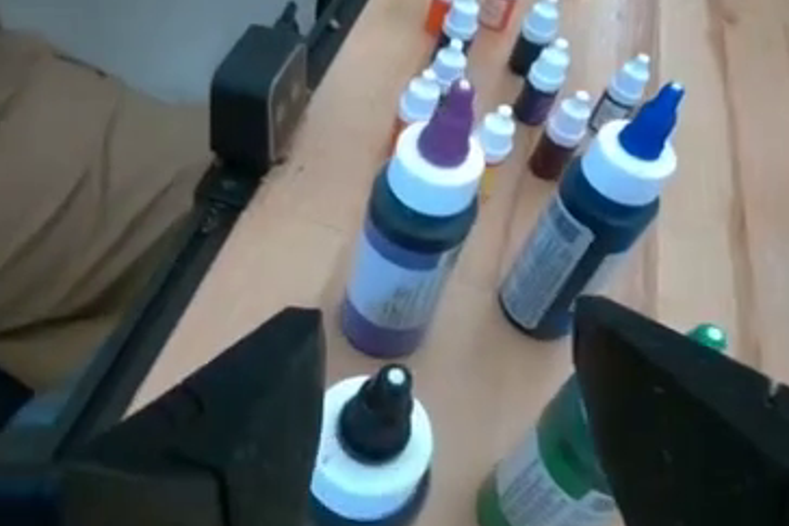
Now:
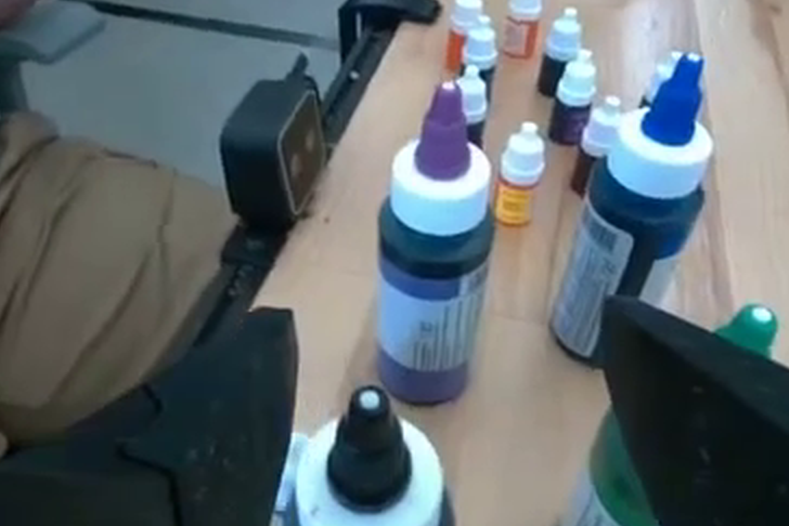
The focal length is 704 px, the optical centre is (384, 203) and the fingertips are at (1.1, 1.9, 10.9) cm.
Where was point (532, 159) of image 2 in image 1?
[503, 139]
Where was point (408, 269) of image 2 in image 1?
[394, 239]
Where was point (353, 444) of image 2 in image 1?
[373, 411]
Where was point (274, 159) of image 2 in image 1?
[263, 107]
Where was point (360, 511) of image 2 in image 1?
[364, 463]
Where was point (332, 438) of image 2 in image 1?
[346, 398]
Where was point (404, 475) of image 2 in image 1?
[405, 439]
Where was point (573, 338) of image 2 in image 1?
[520, 310]
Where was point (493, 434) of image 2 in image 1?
[440, 386]
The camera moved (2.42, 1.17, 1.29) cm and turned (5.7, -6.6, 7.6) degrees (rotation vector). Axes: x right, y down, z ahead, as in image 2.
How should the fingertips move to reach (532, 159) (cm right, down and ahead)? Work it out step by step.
In image 1: (503, 139)
Lens distortion: small
Corrected for the turn = (503, 139) rotated by (-5.7, 6.6, -7.6) degrees = (582, 187)
Disparity in x = 582 − 532 = 50 px
Pixels from centre = 582 − 384 = 198 px
Depth = (focal length × move right − pixels from centre × move ahead) / disparity = (704 × 2.42 − 198 × 1.29) / 50 = (1703.68 − 255.42) / 50 = 1448.26 / 50 = 29.0 cm
Right of the camera = (x − centre x) × depth / focal length = (532 − 384) × 29.0 / 704 = 6.1 cm
Down from the camera = (y − centre y) × depth / focal length = (159 − 203) × 29.0 / 704 = -1.8 cm
Offset = (right, down, depth) − fingertips = (6.1, -1.8, 29.0) − (1.1, 1.9, 10.9) = (5.0, -3.7, 18.1) cm
Between the fingers? no
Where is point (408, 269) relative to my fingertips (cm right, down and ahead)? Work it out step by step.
In image 1: (394, 239)
Lens distortion: small
Corrected for the turn = (394, 239) rotated by (-5.7, 6.6, -7.6) degrees = (485, 303)
Disparity in x = 485 − 408 = 77 px
Pixels from centre = 485 − 384 = 101 px
Depth = (focal length × move right − pixels from centre × move ahead) / disparity = (704 × 2.42 − 101 × 1.29) / 77 = (1703.68 − 130.29) / 77 = 1573.39 / 77 = 20.4 cm
Right of the camera = (x − centre x) × depth / focal length = (408 − 384) × 20.4 / 704 = 0.7 cm
Down from the camera = (y − centre y) × depth / focal length = (269 − 203) × 20.4 / 704 = 1.9 cm
Offset = (right, down, depth) − fingertips = (0.7, 1.9, 20.4) − (1.1, 1.9, 10.9) = (-0.4, 0.0, 9.5) cm
Between the fingers? no
